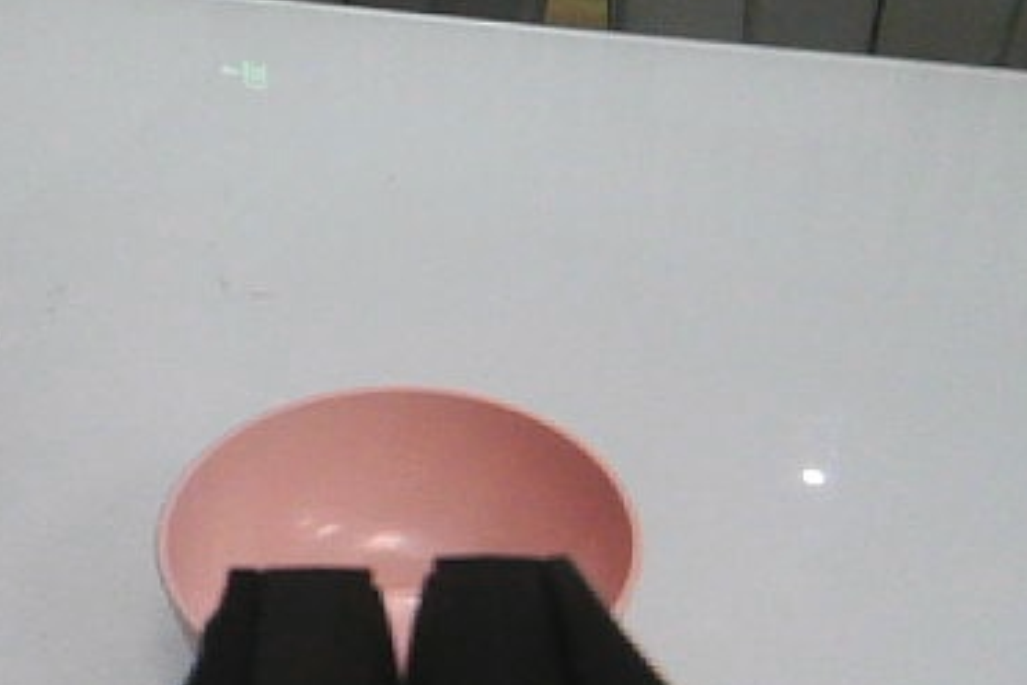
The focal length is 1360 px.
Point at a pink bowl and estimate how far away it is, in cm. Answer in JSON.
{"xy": [363, 479], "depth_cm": 43.3}
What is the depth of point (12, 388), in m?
0.540
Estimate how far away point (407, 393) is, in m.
0.434
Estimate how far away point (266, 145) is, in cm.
74.9
